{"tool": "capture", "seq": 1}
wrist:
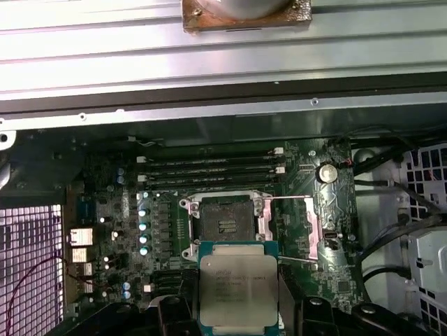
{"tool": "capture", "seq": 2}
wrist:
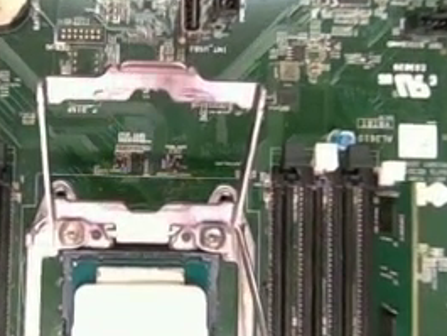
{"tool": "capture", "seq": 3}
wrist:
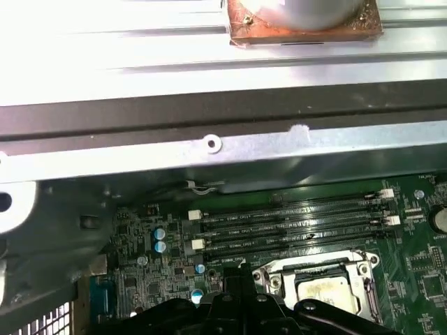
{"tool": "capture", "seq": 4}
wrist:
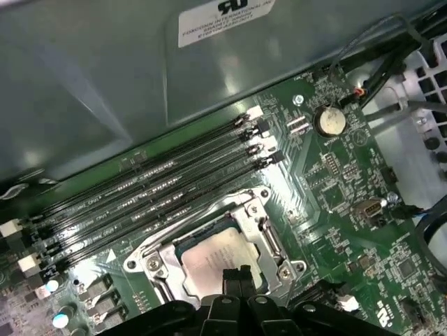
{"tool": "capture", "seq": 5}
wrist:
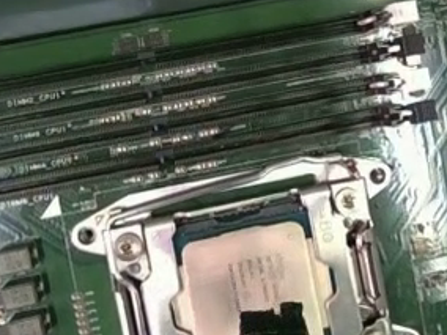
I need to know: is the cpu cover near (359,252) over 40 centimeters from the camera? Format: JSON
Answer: {"result": false}
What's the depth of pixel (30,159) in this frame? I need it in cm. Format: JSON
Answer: {"result_cm": 19.3}
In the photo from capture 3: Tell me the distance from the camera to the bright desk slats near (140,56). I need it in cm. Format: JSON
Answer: {"result_cm": 25.4}
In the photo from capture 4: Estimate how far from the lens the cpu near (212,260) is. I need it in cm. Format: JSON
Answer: {"result_cm": 16.8}
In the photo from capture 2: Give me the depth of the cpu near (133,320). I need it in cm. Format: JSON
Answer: {"result_cm": 21.7}
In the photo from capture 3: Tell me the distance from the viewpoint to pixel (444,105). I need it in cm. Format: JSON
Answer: {"result_cm": 7.6}
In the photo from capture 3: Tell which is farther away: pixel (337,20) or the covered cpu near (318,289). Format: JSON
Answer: {"result": "pixel (337,20)"}
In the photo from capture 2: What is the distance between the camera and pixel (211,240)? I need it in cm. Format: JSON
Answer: {"result_cm": 22.4}
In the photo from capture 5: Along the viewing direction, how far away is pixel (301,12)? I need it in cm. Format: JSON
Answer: {"result_cm": 19.4}
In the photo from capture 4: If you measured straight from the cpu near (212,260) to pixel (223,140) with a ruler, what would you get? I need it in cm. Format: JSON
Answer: {"result_cm": 7.4}
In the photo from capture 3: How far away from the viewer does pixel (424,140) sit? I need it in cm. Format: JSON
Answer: {"result_cm": 7.4}
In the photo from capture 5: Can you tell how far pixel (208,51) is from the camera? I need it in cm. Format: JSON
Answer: {"result_cm": 19.3}
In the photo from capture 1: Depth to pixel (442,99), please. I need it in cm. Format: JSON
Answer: {"result_cm": 15.9}
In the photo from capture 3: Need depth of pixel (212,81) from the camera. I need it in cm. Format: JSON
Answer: {"result_cm": 25.7}
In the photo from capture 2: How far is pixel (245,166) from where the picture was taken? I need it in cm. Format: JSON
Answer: {"result_cm": 23.0}
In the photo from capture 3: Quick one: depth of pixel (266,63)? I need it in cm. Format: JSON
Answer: {"result_cm": 26.6}
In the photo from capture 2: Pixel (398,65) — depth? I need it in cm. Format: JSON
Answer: {"result_cm": 24.1}
